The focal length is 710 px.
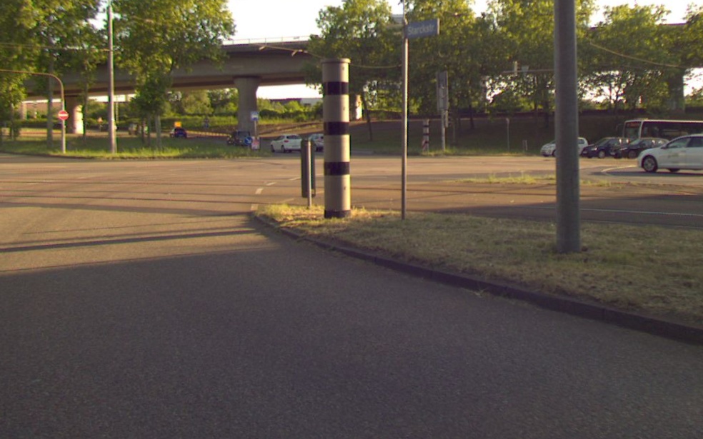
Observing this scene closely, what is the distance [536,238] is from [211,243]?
13.8 feet

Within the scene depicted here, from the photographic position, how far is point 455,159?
4357cm

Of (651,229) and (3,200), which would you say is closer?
(651,229)

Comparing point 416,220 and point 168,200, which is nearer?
point 416,220

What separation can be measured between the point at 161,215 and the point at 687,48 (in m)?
73.2

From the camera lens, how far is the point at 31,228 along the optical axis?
11.5 m

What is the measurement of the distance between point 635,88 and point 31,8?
48.8 m

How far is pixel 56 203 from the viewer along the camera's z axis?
15.6 metres

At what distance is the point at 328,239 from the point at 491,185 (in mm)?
9186

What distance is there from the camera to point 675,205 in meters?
11.5

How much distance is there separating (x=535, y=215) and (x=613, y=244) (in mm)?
3381

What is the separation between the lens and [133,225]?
11593 mm

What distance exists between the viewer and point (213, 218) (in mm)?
12015

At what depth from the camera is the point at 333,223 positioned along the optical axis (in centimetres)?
988

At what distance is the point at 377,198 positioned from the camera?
14.5 meters

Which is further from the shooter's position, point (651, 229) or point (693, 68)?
point (693, 68)

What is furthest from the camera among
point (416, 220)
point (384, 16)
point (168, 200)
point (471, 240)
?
point (384, 16)

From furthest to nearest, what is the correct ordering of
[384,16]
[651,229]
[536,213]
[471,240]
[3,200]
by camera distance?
[384,16] → [3,200] → [536,213] → [651,229] → [471,240]

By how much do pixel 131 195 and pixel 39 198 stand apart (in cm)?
195

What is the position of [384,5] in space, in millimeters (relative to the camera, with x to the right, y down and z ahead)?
(3544, -22417, 74931)

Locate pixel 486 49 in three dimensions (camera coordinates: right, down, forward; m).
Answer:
(11.78, -14.32, 60.11)

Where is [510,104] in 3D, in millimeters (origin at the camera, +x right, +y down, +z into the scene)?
(14172, -9871, 61913)

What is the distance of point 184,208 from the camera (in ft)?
45.4
